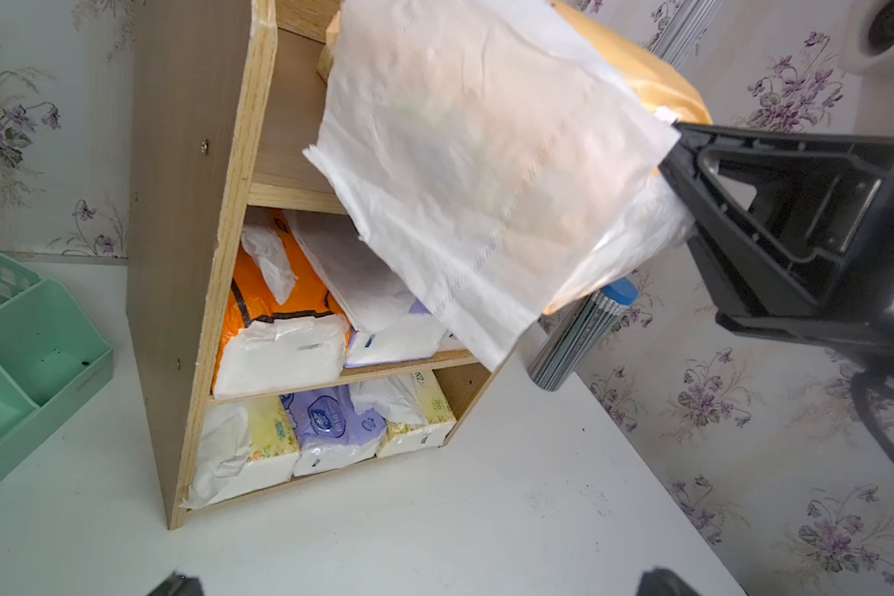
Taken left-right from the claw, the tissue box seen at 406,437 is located 1.9 cm left.
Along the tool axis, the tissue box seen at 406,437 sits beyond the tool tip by 34.0 cm.
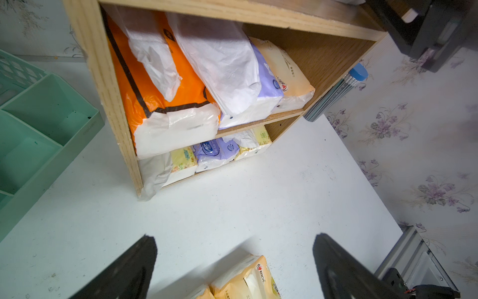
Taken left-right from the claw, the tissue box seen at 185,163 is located 9.2 cm left.
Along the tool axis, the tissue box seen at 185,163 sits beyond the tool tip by 19.6 cm.
